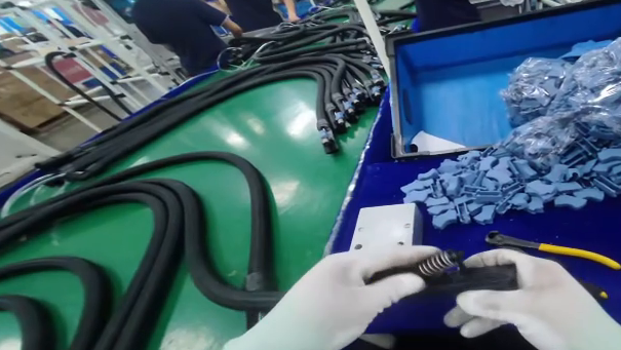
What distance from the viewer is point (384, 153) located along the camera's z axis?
2.514 ft

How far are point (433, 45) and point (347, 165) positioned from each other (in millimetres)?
459

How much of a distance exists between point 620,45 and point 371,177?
0.491 meters

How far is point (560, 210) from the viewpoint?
0.376m

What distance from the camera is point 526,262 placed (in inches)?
9.13

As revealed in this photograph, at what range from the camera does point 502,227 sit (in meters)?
0.398

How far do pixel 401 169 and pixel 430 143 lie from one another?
0.208 metres

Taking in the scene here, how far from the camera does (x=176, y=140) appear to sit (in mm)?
2155

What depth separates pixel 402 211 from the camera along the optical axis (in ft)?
1.512

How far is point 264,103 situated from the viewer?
2698 mm

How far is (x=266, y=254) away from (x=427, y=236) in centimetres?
31.0

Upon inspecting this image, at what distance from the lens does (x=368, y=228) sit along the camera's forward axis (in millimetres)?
459

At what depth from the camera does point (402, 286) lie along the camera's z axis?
26.9cm

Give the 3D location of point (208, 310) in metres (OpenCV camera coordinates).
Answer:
(-0.162, 0.314, 0.666)

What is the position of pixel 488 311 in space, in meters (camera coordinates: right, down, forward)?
(0.132, 0.143, 0.221)

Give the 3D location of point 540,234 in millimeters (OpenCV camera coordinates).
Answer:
(298, 108, 360)
